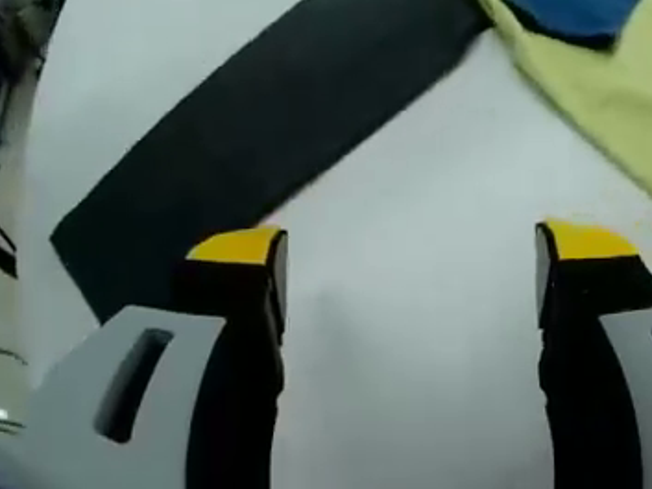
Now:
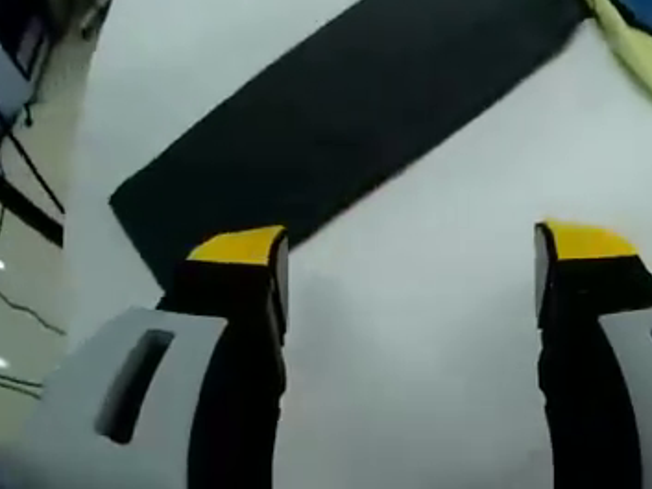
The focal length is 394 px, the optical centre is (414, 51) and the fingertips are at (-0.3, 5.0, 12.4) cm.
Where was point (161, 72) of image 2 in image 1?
[92, 110]
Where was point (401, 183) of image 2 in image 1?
[297, 206]
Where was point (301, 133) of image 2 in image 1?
[210, 162]
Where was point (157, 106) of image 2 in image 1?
[89, 143]
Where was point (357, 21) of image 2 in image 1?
[262, 49]
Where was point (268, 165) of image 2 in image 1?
[182, 194]
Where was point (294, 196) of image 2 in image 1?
[204, 223]
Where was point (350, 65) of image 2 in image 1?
[253, 93]
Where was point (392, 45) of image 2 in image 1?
[292, 71]
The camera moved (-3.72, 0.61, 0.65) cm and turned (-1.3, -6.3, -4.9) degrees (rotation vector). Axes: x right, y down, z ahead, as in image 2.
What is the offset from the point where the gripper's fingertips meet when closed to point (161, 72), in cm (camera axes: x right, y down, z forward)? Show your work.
Match in image 1: (92, 110)
Lens distortion: too large to triangulate
Depth by eye ≈ 22.8 cm
Right of the camera ≈ -17.2 cm
Down from the camera ≈ 1.5 cm
From the fingertips = (right, down, depth) - fingertips = (-17.2, 1.5, 22.8) - (-0.3, 5.0, 12.4) = (-16.9, -3.5, 10.4) cm
Would closing now pinch that exact spot? no
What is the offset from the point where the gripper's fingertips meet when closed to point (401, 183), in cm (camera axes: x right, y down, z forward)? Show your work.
Match in image 1: (297, 206)
Lens distortion: too large to triangulate
Depth by eye ≈ 16.9 cm
Right of the camera ≈ -0.6 cm
Down from the camera ≈ 5.9 cm
From the fingertips = (right, down, depth) - fingertips = (-0.6, 5.9, 16.9) - (-0.3, 5.0, 12.4) = (-0.3, 0.9, 4.5) cm
Would closing now pinch that exact spot? no
